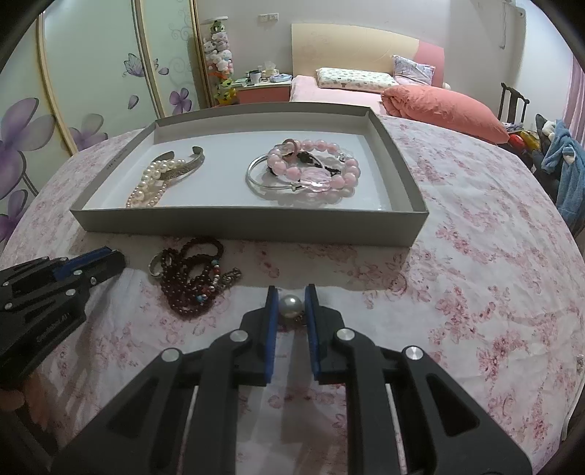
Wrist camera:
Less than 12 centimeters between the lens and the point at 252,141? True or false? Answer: false
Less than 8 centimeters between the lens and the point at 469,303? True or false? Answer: false
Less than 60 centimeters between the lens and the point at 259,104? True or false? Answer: true
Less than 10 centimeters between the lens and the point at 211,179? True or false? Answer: false
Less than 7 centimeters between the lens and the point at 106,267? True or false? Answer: false
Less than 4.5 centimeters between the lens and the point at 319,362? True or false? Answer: false
